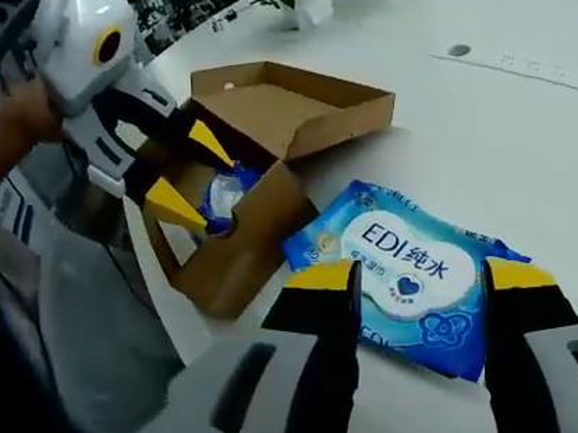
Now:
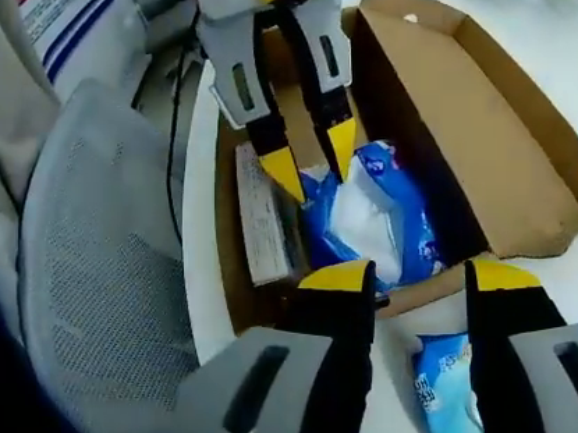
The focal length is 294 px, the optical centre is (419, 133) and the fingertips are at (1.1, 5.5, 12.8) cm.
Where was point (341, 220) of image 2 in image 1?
[220, 207]
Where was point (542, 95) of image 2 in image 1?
[332, 78]
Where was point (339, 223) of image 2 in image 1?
[219, 211]
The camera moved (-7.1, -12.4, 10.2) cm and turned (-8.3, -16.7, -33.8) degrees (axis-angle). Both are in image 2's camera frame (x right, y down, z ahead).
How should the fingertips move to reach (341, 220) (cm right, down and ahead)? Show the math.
Match in image 1: (220, 207)
Lens distortion: too large to triangulate
Estimated depth ~ 18.9 cm
Right of the camera ~ -5.3 cm
Down from the camera ~ 6.0 cm
Offset = (right, down, depth) - fingertips = (-5.3, 6.0, 18.9) - (1.1, 5.5, 12.8) = (-6.4, 0.5, 6.1) cm
If I closed now, would that point be between the fingertips? no
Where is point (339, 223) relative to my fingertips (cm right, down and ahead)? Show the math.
Match in image 1: (219, 211)
Lens distortion: too large to triangulate
Estimated depth ~ 18.7 cm
Right of the camera ~ -5.4 cm
Down from the camera ~ 6.1 cm
Offset = (right, down, depth) - fingertips = (-5.4, 6.1, 18.7) - (1.1, 5.5, 12.8) = (-6.5, 0.6, 5.9) cm
If I closed now, would that point be between the fingertips? no
